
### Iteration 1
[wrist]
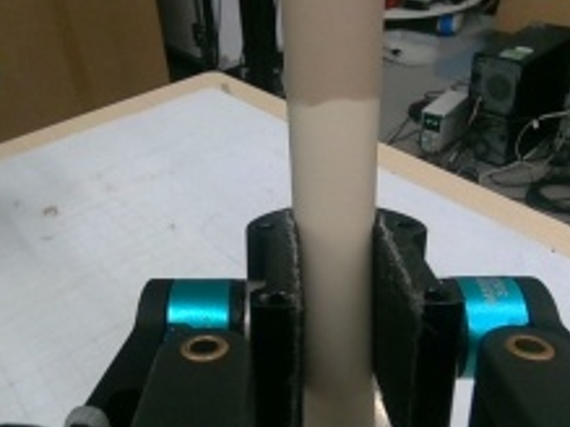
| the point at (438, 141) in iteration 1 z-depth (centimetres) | 193.7 |

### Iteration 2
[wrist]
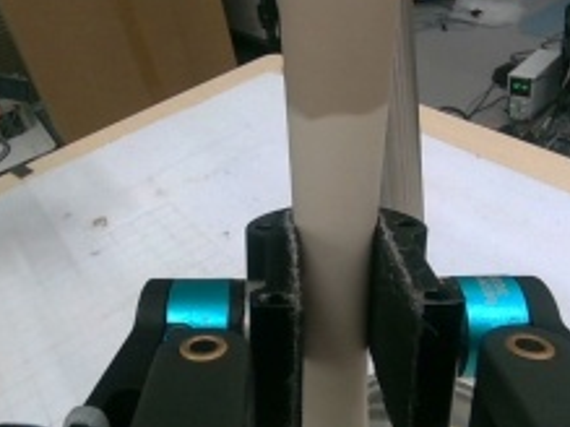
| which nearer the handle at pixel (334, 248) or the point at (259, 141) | handle at pixel (334, 248) |
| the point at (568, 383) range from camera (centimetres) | 6.1 |
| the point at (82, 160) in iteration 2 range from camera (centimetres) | 74.5 |
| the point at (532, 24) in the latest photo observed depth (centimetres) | 241.4 |
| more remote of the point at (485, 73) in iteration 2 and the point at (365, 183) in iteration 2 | point at (485, 73) in iteration 2 |
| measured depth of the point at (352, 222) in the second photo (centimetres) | 9.5 |
